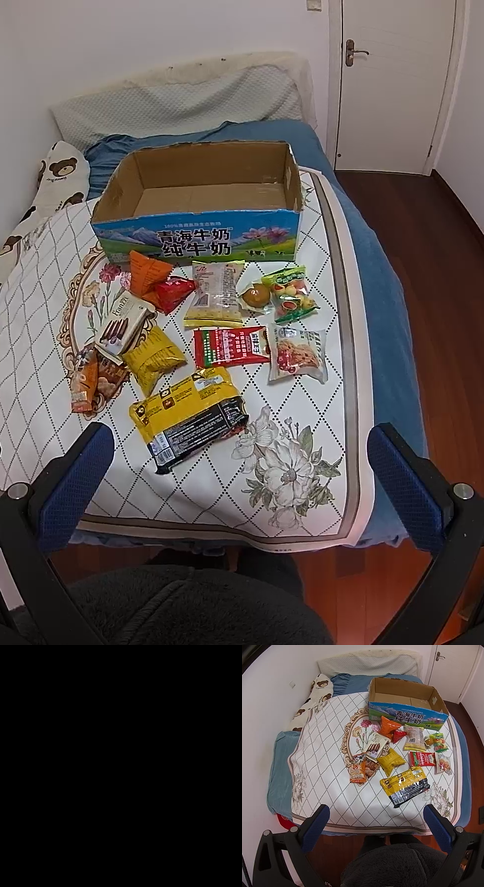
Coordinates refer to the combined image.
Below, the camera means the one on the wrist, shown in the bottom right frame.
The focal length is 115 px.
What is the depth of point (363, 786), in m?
0.65
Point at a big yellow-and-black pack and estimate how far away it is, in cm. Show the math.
Pixel: (404, 786)
Edge pixels: (399, 773), (413, 797)
Size in the image = sqrt((413 - 399)^2 + (797 - 773)^2) = 28 px
Actual size: about 15.3 cm
Depth = focal length * actual size / size in the image = 115 * 15.3 / 28 = 62.8 cm
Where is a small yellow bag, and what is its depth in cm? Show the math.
Pixel: (391, 761)
Edge pixels: (382, 768), (398, 754)
Size in the image = sqrt((398 - 382)^2 + (768 - 754)^2) = 21 px
Actual size: about 12.4 cm
Depth = focal length * actual size / size in the image = 115 * 12.4 / 21 = 67.9 cm
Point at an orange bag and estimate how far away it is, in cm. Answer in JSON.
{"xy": [388, 727], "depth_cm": 65.3}
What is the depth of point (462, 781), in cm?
62.5
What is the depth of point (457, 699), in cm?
153.6
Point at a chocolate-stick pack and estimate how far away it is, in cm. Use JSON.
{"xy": [376, 745], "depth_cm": 68.2}
